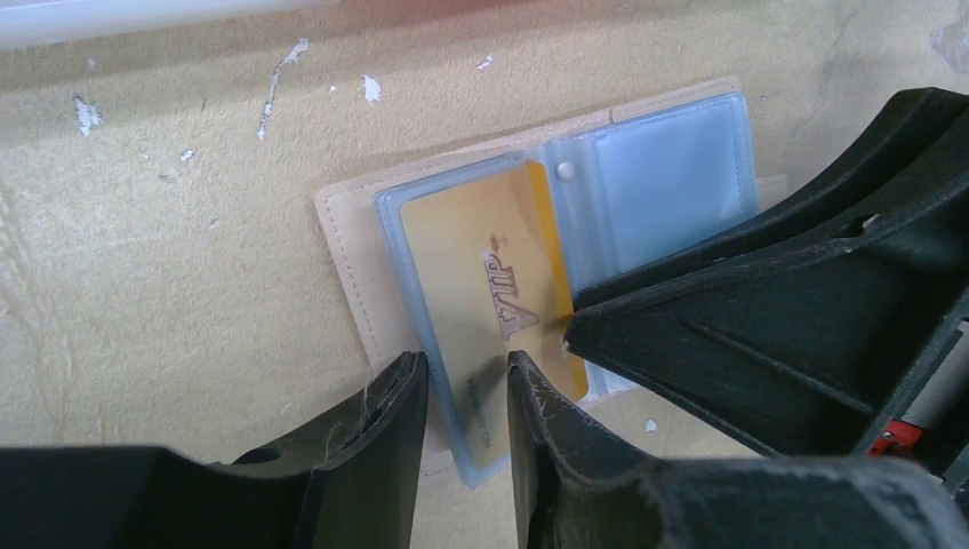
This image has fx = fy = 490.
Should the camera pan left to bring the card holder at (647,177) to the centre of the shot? No
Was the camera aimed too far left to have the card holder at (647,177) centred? Yes
